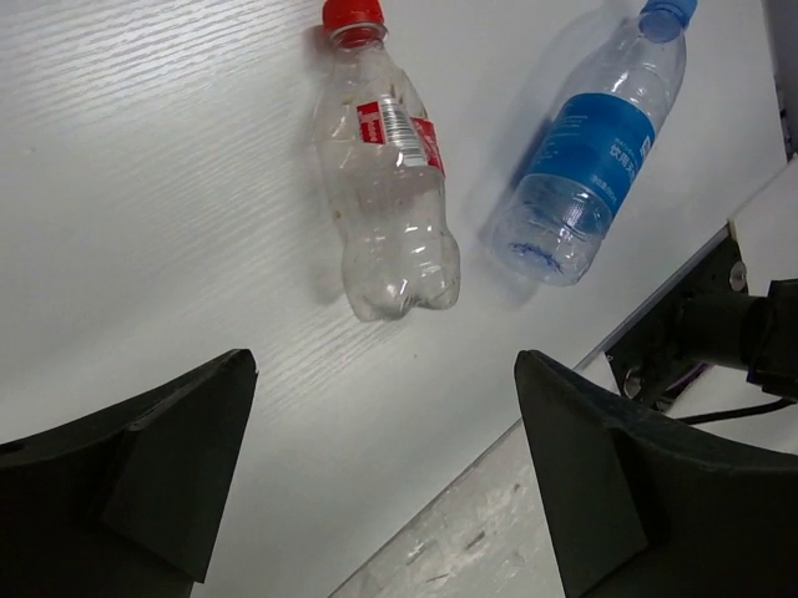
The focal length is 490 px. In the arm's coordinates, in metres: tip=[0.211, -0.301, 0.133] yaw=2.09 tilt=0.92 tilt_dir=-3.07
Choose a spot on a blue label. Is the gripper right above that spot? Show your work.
Blue label: at (600, 140)
Spot straight below the gripper: (274, 319)
Error right in the image ≈ 0.178 m
Error up in the image ≈ 0.101 m
Image right, in the arm's axes = (cos(yaw), sin(yaw)) = (cos(2.09), sin(2.09)) = (-0.496, 0.868)
Image up, in the arm's axes = (-sin(yaw), cos(yaw)) = (-0.868, -0.496)
Move = error right · image right + error up · image up = 0.178 · (-0.496, 0.868) + 0.101 · (-0.868, -0.496) = (-0.176, 0.104) m
New position = tip + move = (0.211, -0.301) + (-0.176, 0.104) = (0.035, -0.197) m
Length of the move = √((-0.176)² + 0.104²) = 0.204 m
Lined up (within 0.02 m)? 0.204 ≥ 0.02, so no
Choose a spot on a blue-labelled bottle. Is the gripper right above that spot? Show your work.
Blue-labelled bottle: at (550, 233)
Spot straight below the gripper: (274, 319)
Error right in the image ≈ 0.149 m
Error up in the image ≈ 0.046 m
Image right, in the arm's axes = (cos(yaw), sin(yaw)) = (cos(2.09), sin(2.09)) = (-0.496, 0.868)
Image up, in the arm's axes = (-sin(yaw), cos(yaw)) = (-0.868, -0.496)
Move = error right · image right + error up · image up = 0.149 · (-0.496, 0.868) + 0.046 · (-0.868, -0.496) = (-0.114, 0.107) m
New position = tip + move = (0.211, -0.301) + (-0.114, 0.107) = (0.097, -0.194) m
Length of the move = √((-0.114)² + 0.107²) = 0.156 m
Lined up (within 0.02 m)? 0.156 ≥ 0.02, so no
